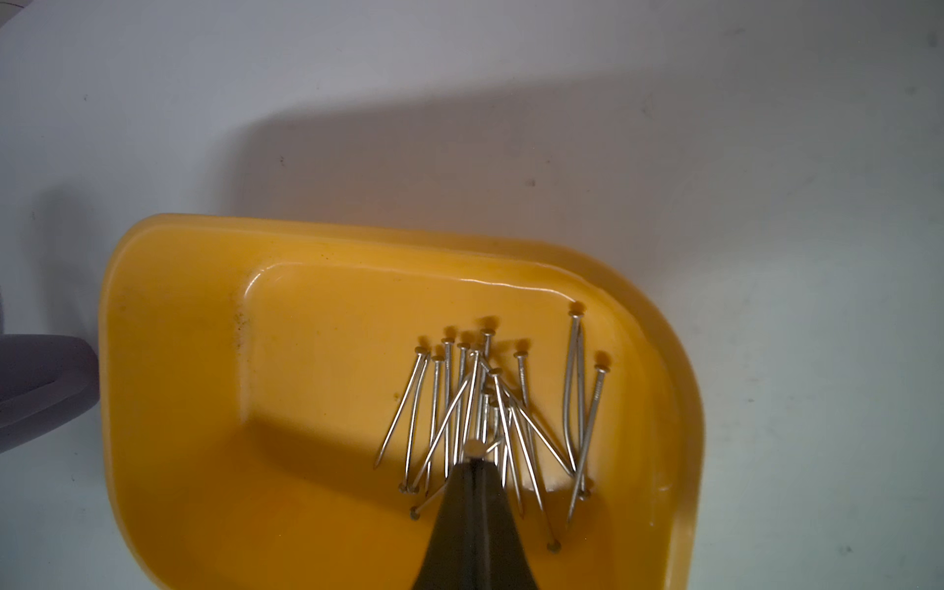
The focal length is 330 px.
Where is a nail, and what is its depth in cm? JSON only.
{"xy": [601, 369], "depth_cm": 14.7}
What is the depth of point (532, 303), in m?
0.155
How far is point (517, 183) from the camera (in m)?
0.157
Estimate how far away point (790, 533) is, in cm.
13.6
